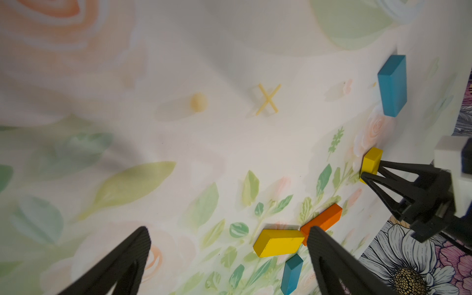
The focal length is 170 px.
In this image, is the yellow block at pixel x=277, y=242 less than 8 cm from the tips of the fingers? No.
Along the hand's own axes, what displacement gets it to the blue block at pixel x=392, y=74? Right 19.9 cm, up 6.7 cm, forward 15.5 cm.
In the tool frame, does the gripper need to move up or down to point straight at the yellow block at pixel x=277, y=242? Down.
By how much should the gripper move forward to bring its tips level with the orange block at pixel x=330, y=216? 13.3 cm.
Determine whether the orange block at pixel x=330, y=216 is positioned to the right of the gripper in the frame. Yes.
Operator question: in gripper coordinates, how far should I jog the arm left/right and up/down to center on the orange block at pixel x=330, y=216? Right 16.7 cm, down 14.1 cm.
